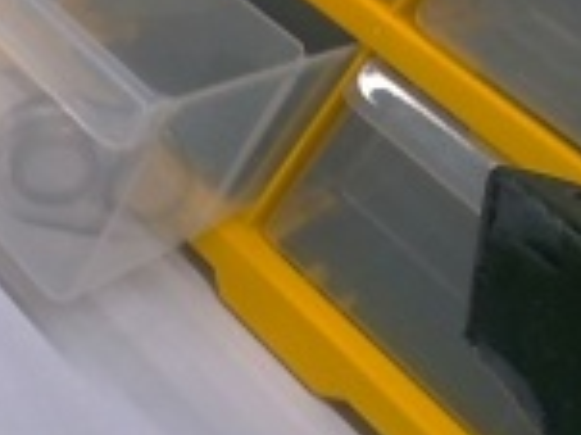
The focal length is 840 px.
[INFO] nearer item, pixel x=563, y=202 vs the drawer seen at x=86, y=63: Pixel x=563, y=202
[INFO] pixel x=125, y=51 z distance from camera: 28 cm
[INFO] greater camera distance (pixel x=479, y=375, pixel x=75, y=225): Pixel x=479, y=375
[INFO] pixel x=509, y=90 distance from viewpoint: 26 cm
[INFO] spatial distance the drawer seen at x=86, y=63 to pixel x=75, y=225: 5 cm
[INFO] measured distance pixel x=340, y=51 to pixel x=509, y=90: 5 cm
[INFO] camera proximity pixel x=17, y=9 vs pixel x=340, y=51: Pixel x=17, y=9
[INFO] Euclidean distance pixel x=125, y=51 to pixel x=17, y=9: 8 cm
